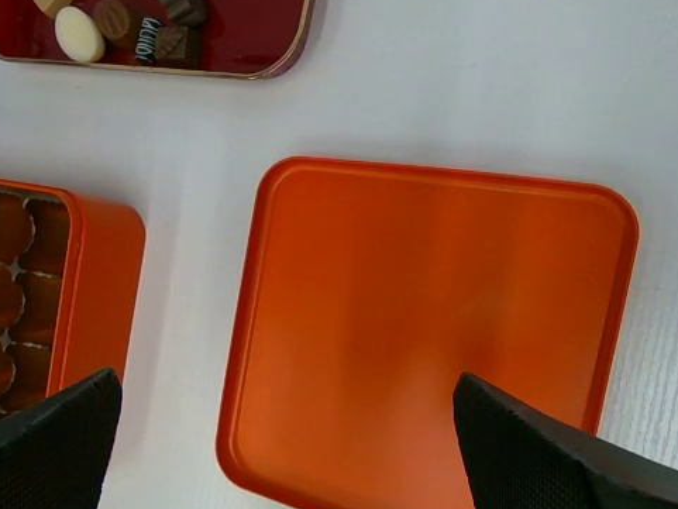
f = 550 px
closer object to fingertips the orange lid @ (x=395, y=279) vs the brown chocolate @ (x=178, y=47):
The orange lid.
the dark red tray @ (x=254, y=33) left-right offset from the gripper axis:
Left by 0.021 m.
gripper approach distance the dark red tray:
0.240 m.
